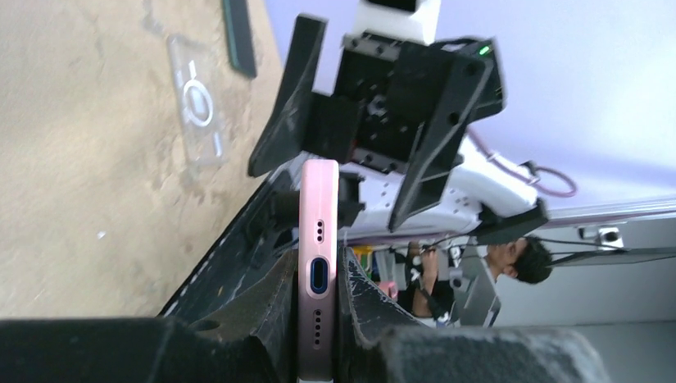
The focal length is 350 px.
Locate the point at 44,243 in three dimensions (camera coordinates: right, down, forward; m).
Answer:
(-0.205, 0.036, 0.244)

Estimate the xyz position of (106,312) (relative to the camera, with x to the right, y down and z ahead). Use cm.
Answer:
(-18.8, 9.8, 28.3)

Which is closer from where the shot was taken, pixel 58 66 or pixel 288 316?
pixel 288 316

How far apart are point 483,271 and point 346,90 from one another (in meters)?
0.762

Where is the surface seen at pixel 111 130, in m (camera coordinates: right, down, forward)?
(-0.200, -0.053, 0.308)

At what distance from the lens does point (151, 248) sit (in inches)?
13.27

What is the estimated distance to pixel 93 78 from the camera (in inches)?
11.67

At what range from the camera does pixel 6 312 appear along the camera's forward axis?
8.61 inches

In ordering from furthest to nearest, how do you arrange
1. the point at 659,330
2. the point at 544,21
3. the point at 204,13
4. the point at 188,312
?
1. the point at 659,330
2. the point at 544,21
3. the point at 204,13
4. the point at 188,312

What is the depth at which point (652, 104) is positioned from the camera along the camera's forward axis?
65.7cm

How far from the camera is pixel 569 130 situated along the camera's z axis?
0.707 meters

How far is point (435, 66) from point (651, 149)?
2.387 feet

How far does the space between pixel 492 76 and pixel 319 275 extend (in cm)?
26.4

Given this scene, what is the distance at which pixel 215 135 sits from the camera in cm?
46.1

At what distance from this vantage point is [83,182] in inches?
10.93

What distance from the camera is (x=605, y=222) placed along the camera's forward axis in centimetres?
77.4

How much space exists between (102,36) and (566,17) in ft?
2.312

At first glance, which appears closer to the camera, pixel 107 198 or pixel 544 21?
pixel 107 198

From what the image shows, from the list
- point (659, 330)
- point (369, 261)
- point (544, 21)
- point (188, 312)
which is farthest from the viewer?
point (659, 330)

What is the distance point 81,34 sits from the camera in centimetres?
29.1

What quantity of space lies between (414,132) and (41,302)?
287 millimetres

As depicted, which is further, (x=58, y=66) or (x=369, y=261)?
(x=369, y=261)

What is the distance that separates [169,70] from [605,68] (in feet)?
2.404
